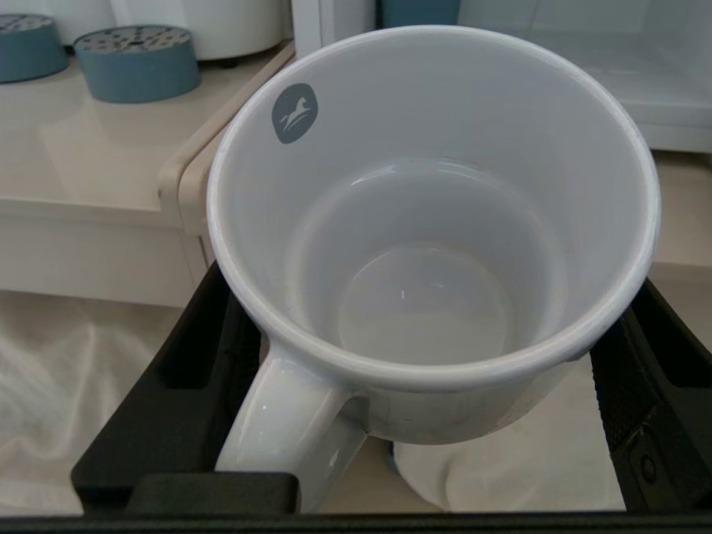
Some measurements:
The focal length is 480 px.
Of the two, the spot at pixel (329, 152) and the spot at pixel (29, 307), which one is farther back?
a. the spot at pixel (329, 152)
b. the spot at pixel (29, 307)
b.
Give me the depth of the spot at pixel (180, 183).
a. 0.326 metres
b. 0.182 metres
a.
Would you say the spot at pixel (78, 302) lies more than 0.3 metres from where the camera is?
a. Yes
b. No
a.
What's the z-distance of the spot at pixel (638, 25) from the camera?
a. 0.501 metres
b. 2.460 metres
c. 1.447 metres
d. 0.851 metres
a.
